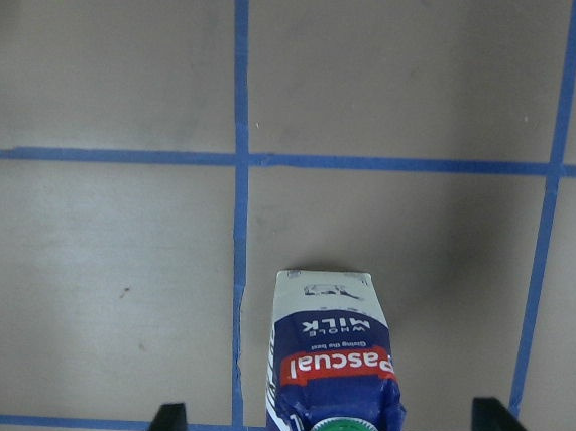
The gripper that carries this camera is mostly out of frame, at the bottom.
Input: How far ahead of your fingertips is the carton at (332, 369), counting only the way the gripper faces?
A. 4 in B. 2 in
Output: B
